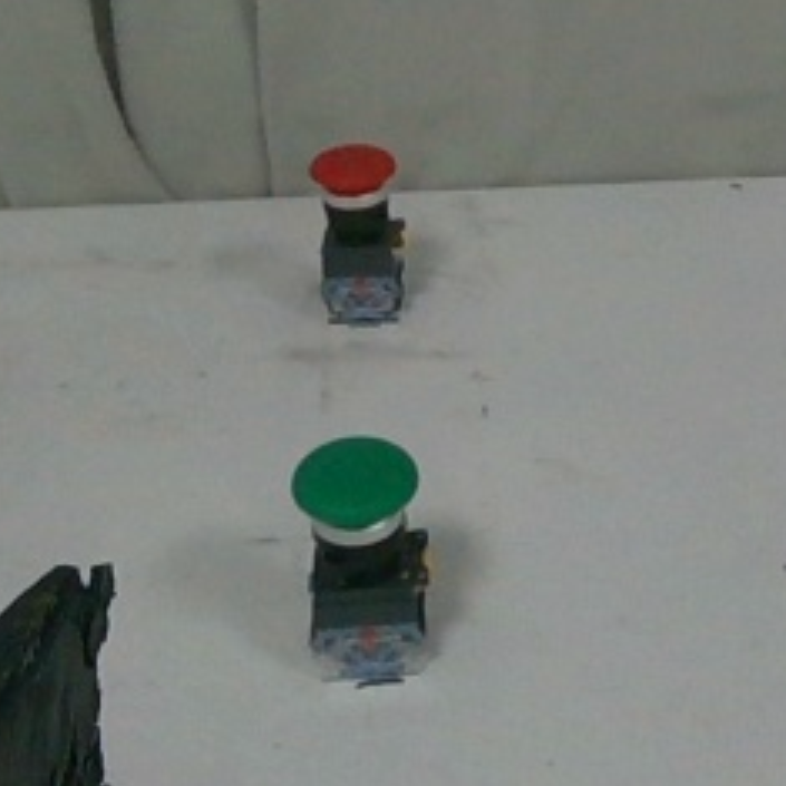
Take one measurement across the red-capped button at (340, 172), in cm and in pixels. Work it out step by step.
True span ≈ 3.7 cm
Edges: (309, 172), (393, 172)
Apparent span = 393 - 309 = 84 px
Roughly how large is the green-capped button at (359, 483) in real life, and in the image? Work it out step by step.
True span ≈ 3.8 cm
Edges: (292, 483), (416, 483)
Apparent span = 416 - 292 = 124 px
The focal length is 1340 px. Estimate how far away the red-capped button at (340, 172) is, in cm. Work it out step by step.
Distance = focal length × true span / apparent span = 1340 × 3.7 / 84 = 59.0 cm
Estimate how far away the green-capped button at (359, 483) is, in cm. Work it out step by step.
Distance = focal length × true span / apparent span = 1340 × 3.8 / 124 = 41.1 cm
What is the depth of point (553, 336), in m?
0.600
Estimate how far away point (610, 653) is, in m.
0.442
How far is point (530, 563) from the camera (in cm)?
47.8
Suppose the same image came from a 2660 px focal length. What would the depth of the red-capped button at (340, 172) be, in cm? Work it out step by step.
Distance = focal length × true span / apparent span = 2660 × 3.7 / 84 = 117.2 cm
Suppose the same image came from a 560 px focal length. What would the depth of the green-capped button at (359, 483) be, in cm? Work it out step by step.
Distance = focal length × true span / apparent span = 560 × 3.8 / 124 = 17.2 cm
